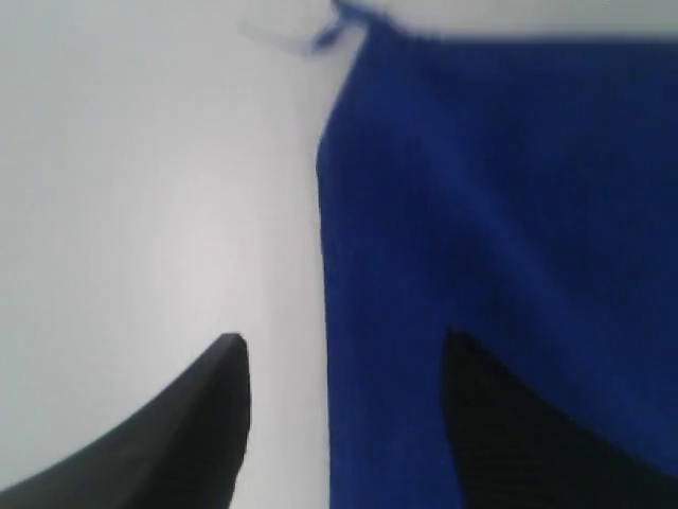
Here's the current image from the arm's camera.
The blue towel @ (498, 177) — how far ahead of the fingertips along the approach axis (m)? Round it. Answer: Close to 0.07 meters.
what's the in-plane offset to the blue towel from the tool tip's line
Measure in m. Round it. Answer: Translate 0.05 meters right and 0.03 meters up.
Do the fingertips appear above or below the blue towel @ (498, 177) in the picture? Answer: In the picture, the fingertips are below the blue towel @ (498, 177).
